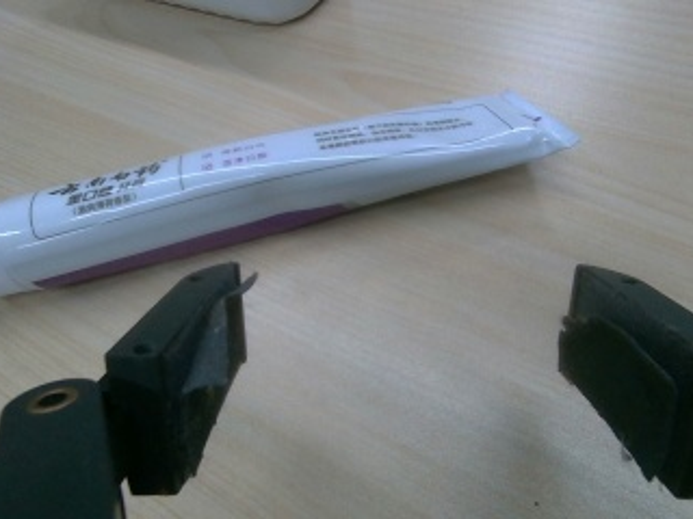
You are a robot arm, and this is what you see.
How far does the toothpaste tube near (228, 189) sit from pixel (284, 152), in inches? Just the number.

0.8

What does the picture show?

A white and purple tube with printed text lies on a light wooden surface, with two dark gripper fingers in front of it and part of a white object at the top edge.

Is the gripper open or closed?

It is open.

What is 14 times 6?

84

how far away is pixel (53, 297) from pixel (243, 215)
Report lengths in inches. Just the number.

2.9

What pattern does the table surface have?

Light wood grain.

